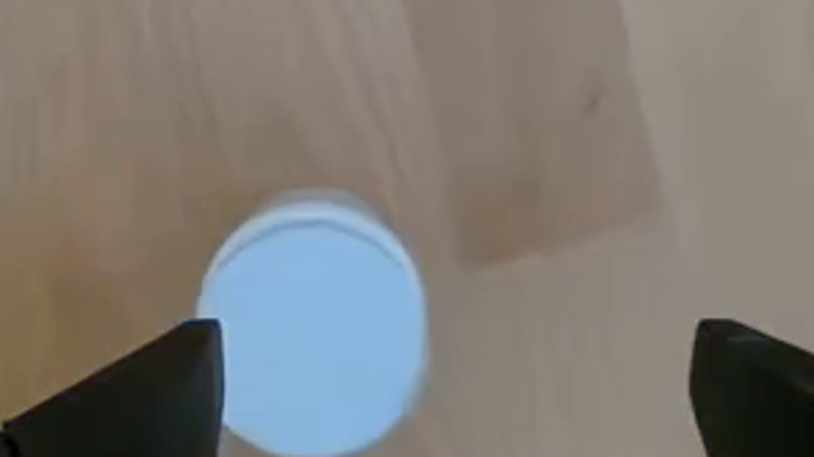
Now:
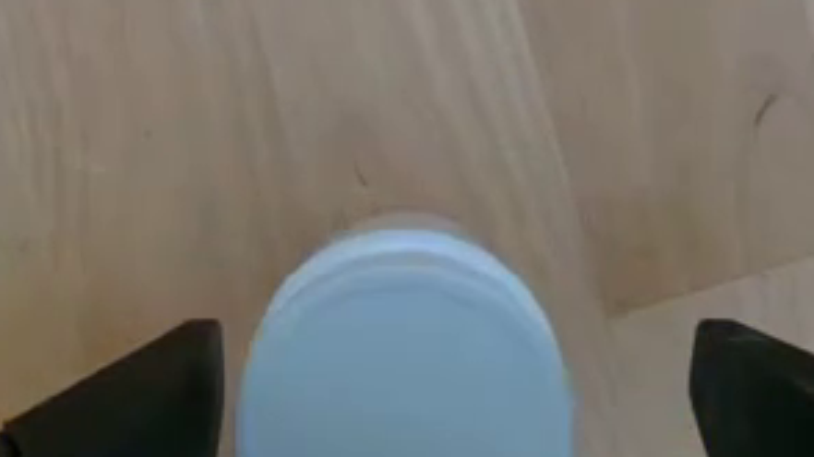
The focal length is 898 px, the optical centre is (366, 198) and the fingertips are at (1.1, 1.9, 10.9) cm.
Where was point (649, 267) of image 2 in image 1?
[499, 231]
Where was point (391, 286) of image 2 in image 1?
[305, 240]
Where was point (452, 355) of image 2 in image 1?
[345, 290]
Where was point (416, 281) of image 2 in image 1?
[322, 237]
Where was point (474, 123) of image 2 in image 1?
[367, 111]
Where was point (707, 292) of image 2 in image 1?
[544, 252]
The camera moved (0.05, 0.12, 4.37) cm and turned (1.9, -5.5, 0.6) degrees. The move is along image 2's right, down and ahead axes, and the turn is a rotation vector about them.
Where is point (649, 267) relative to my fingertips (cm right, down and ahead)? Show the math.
Same point in image 1: (499, 231)
Lens distortion: small
Without the rotation = (499, 231) rotated by (-1.9, 5.5, -0.6) degrees = (589, 260)
Parallax in x = 589 − 649 = -60 px
Pixels from centre = 589 − 366 = 223 px
Depth = (focal length × move right − pixels from centre × move ahead) / parallax = (898 × 0.05 − 223 × 4.37) / (-60) = (44.9 − 974.51) / (-60) = -929.61 / (-60) = 15.5 cm
Right of the camera = (x − centre x) × depth / focal length = (649 − 366) × 15.5 / 898 = 4.9 cm
Down from the camera = (y − centre y) × depth / focal length = (267 − 198) × 15.5 / 898 = 1.2 cm
Offset = (right, down, depth) − fingertips = (4.9, 1.2, 15.5) − (1.1, 1.9, 10.9) = (3.8, -0.7, 4.6) cm
Between the fingers? no
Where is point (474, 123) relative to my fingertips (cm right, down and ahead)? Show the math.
Same point in image 1: (367, 111)
Lens distortion: small
Without the rotation = (367, 111) rotated by (-1.9, 5.5, -0.6) degrees = (453, 140)
Parallax in x = 453 − 474 = -21 px
Pixels from centre = 453 − 366 = 87 px
Depth = (focal length × move right − pixels from centre × move ahead) / parallax = (898 × 0.05 − 87 × 4.37) / (-21) = (44.9 − 380.19) / (-21) = -335.29 / (-21) = 16.0 cm
Right of the camera = (x − centre x) × depth / focal length = (474 − 366) × 16.0 / 898 = 1.9 cm
Down from the camera = (y − centre y) × depth / focal length = (123 − 198) × 16.0 / 898 = -1.3 cm
Offset = (right, down, depth) − fingertips = (1.9, -1.3, 16.0) − (1.1, 1.9, 10.9) = (0.8, -3.2, 5.1) cm
Between the fingers? no
